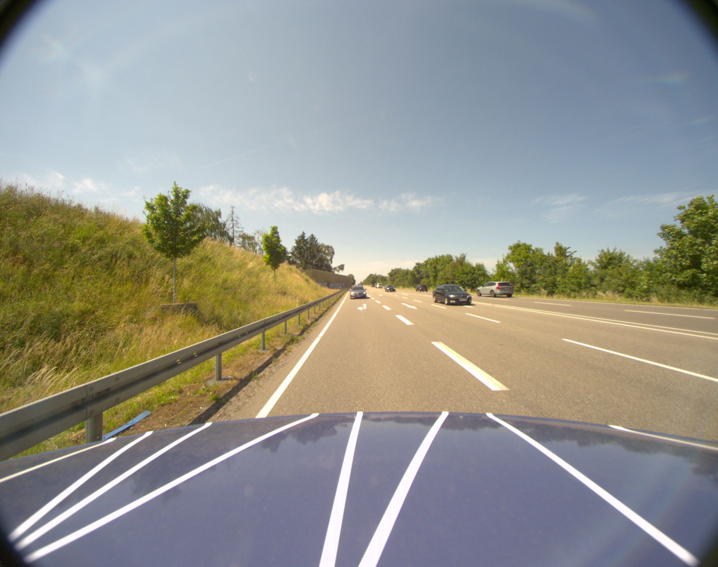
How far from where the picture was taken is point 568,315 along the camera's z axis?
38.2ft

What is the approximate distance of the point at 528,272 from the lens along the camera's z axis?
99.4ft

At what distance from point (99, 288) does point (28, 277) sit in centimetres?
154

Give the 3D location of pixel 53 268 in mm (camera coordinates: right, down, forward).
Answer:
(-10101, -571, 8306)

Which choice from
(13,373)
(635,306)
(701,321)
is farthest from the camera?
(635,306)

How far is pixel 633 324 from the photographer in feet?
29.3

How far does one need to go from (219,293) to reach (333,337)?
8754 millimetres

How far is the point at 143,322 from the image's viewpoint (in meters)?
8.91

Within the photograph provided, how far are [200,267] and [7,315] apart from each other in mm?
8210

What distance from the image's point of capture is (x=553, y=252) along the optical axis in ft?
101

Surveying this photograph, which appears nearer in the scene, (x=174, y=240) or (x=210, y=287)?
(x=174, y=240)

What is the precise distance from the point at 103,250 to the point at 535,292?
36600 millimetres

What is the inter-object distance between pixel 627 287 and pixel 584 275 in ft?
11.8

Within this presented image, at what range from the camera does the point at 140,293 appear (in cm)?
991

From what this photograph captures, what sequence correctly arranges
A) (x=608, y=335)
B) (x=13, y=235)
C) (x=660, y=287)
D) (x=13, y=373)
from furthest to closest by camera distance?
(x=660, y=287) → (x=13, y=235) → (x=608, y=335) → (x=13, y=373)

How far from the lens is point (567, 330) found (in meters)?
8.16

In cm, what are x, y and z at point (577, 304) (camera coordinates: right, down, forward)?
(1420, 120, 1648)

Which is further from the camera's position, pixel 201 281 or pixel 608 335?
pixel 201 281

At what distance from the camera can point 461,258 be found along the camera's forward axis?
50.2 meters

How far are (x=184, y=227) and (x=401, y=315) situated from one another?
10.8 metres

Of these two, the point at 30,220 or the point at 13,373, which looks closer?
the point at 13,373

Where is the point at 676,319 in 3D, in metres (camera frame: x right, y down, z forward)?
(12.23, 1.28, 9.77)

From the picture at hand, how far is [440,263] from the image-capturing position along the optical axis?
61600 mm
